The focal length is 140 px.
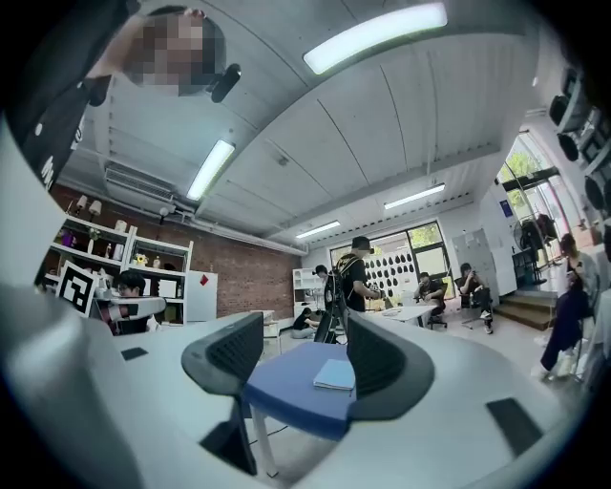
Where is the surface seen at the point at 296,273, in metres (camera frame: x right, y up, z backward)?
(-0.232, -1.130, -5.096)

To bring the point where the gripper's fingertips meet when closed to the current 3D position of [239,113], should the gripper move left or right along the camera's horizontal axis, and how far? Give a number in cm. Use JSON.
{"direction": "left", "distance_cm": 72.7}

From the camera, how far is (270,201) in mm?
2976

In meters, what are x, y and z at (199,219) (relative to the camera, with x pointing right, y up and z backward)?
(-2.317, 0.512, -2.803)

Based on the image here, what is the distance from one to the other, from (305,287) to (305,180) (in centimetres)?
366.2

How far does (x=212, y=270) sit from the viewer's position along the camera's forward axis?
3075 mm

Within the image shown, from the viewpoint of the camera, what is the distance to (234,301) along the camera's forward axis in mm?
3320

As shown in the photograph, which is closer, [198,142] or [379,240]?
[198,142]

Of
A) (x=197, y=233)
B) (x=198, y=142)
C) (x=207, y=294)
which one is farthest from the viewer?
(x=197, y=233)

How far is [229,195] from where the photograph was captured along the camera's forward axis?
8.705 ft

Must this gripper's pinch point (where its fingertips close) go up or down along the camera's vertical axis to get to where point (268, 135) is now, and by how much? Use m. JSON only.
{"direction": "up", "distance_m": 1.270}

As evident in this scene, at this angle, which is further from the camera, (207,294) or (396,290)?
(396,290)

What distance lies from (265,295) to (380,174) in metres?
4.25

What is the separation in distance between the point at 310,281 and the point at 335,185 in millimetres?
3456

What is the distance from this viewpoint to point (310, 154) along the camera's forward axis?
193.5cm

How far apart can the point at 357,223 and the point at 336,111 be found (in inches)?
133.05

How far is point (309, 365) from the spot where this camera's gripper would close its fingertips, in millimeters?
784

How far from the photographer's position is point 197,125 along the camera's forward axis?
125.5cm

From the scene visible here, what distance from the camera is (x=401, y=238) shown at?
13.440 ft

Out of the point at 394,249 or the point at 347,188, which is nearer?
the point at 347,188

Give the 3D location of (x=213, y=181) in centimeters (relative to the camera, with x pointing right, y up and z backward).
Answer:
(-152.4, 102.6, -212.8)

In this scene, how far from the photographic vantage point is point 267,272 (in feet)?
14.65

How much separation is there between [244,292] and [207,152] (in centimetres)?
332.0

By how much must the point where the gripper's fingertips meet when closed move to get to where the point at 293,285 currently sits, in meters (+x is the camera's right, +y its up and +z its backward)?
(-0.324, -1.471, -4.883)

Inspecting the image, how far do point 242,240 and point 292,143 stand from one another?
2.86 metres

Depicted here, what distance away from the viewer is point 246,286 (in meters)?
3.75

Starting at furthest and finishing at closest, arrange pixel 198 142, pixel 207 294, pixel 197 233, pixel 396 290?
pixel 396 290 > pixel 197 233 > pixel 207 294 > pixel 198 142
